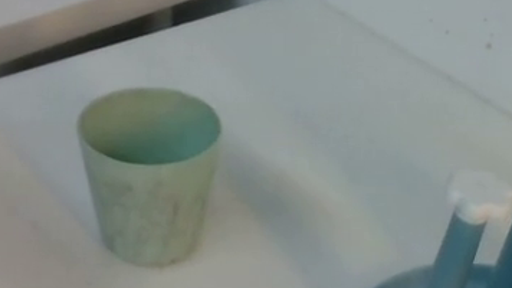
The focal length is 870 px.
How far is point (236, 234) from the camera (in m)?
0.55
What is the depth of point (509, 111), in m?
0.73
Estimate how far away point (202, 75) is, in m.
0.69
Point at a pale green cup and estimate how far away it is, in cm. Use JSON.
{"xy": [148, 138], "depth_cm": 52.2}
